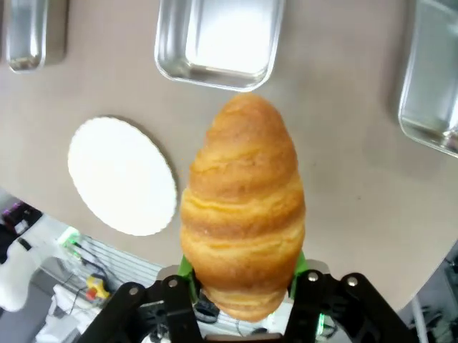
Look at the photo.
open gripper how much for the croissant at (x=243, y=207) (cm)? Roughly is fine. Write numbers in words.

Five centimetres.

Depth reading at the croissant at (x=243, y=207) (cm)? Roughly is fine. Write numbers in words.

Nine centimetres.

